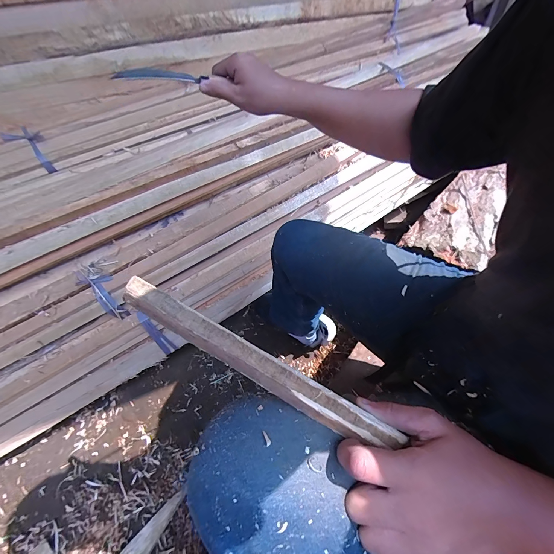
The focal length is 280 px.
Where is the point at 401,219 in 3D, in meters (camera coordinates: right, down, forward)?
(0.487, -0.225, 1.090)

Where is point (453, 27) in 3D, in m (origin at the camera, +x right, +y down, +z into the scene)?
(0.635, -0.898, 1.001)

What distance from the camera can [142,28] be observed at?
0.797 metres

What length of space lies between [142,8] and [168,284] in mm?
781

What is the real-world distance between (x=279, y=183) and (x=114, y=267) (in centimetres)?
46.2

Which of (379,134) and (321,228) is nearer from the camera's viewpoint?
(379,134)

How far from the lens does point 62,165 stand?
73.8 cm

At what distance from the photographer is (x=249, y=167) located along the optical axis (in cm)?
71.2

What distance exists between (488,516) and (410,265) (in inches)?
12.58

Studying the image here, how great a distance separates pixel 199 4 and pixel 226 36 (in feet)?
0.328

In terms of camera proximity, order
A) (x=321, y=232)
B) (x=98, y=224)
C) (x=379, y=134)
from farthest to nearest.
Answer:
(x=98, y=224)
(x=321, y=232)
(x=379, y=134)

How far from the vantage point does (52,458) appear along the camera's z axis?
0.732 m

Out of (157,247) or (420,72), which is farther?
(420,72)

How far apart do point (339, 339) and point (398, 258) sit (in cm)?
50.7

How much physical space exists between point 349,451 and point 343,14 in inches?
50.74

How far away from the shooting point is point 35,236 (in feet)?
1.999

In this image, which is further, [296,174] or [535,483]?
[296,174]

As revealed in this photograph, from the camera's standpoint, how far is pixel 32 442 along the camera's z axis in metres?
0.724

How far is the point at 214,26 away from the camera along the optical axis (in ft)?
2.779

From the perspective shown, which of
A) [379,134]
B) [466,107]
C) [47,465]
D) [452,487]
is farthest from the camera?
[47,465]

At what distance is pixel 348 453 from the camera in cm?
19.5

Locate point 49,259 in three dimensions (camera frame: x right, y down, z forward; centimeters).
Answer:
(-51.6, -4.1, 63.1)

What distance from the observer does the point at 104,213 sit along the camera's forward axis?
2.074 ft
